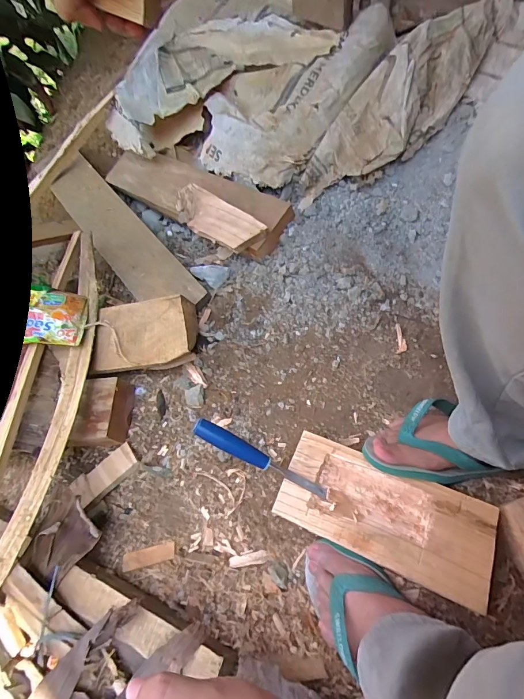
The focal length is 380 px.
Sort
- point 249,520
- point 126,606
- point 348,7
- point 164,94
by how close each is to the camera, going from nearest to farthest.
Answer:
point 126,606 → point 249,520 → point 348,7 → point 164,94

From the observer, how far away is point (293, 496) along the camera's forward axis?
1.681 feet

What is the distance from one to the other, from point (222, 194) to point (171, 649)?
0.764 meters

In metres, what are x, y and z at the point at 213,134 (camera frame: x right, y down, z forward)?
(-0.108, -0.479, 0.843)

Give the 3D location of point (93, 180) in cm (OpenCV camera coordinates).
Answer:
(-40.3, -40.4, 90.6)

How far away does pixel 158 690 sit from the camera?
24.4 centimetres

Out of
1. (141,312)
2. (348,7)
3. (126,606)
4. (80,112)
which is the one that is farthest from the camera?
(80,112)

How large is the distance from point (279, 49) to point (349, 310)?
597 mm

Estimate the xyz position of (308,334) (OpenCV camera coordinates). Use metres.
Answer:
(0.084, -0.027, 0.679)

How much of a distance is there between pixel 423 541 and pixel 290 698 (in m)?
0.222

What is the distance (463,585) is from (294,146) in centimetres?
76.9

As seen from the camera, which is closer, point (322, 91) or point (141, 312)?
point (141, 312)

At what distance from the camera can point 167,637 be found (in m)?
0.446

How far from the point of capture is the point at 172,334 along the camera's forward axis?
0.650 metres

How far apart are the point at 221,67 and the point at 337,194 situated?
0.392 m

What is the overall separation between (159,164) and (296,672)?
0.951 m

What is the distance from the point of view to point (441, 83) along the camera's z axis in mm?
691

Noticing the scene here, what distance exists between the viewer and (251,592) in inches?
19.89

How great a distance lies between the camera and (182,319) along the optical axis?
2.134 ft

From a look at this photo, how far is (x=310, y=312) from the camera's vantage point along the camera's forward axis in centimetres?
69.6

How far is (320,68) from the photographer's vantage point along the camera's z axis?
749 millimetres

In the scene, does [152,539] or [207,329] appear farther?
[207,329]
